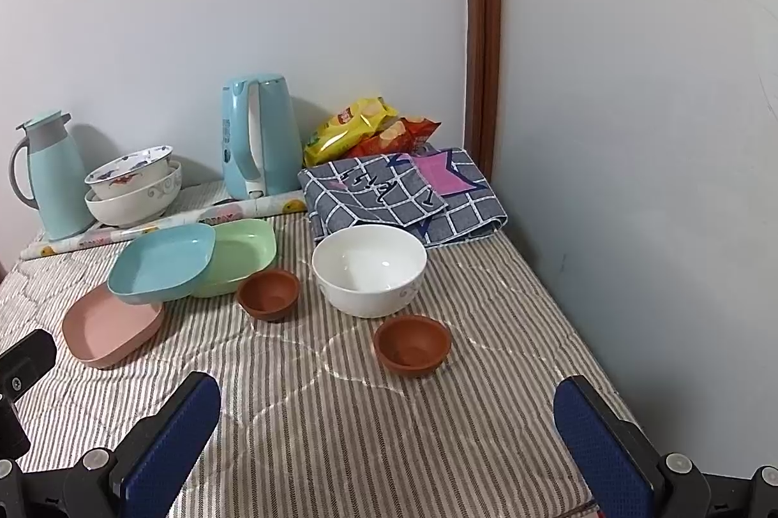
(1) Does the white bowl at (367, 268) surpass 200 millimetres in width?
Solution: no
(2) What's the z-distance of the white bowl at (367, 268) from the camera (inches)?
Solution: 17.9 inches
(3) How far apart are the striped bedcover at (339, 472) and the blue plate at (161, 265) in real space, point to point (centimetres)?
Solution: 34.6 centimetres
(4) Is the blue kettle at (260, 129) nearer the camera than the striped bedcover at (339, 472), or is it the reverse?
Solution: the striped bedcover
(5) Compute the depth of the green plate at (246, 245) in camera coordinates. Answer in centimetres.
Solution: 53.9 centimetres
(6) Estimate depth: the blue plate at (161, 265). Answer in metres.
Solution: 0.448 metres
